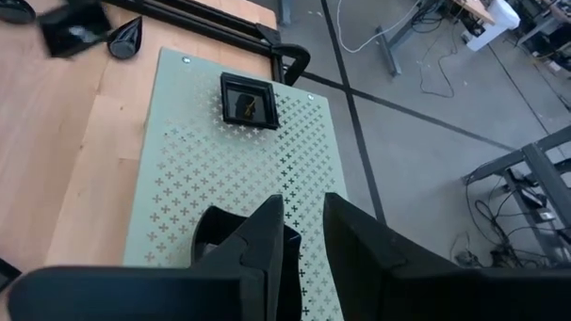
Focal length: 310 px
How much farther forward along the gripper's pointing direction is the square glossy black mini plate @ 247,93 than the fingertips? approx. 26 cm
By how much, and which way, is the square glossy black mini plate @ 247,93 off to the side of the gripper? left 4 cm
